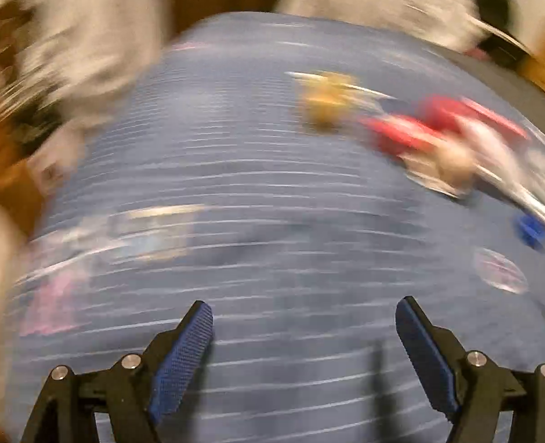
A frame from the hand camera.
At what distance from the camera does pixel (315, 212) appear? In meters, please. 0.204 meters.
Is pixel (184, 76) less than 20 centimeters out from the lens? No.
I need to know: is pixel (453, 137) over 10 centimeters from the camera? Yes.
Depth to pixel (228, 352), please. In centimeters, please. 12.5 centimeters.
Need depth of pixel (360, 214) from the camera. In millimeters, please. 206 millimeters.
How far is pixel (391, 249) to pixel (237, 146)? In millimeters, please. 171 millimeters.
